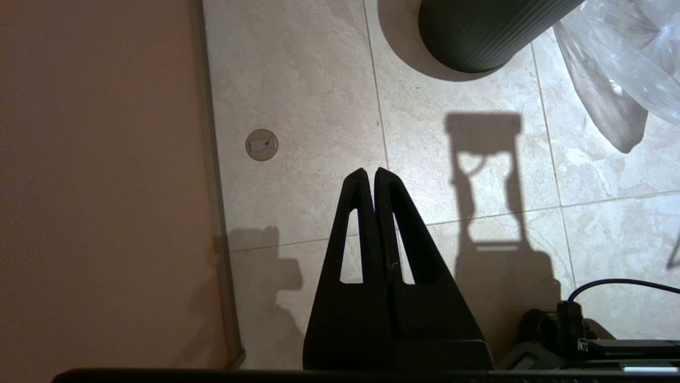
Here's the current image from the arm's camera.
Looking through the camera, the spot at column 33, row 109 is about 25.5 centimetres away.
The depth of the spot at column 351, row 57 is 64.7 centimetres.
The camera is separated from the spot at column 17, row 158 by 24.1 centimetres.
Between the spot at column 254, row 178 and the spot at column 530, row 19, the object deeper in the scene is the spot at column 254, row 178.
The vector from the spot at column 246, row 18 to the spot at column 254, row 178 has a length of 30.1 centimetres.
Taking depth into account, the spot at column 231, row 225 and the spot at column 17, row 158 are 39.0 centimetres apart.
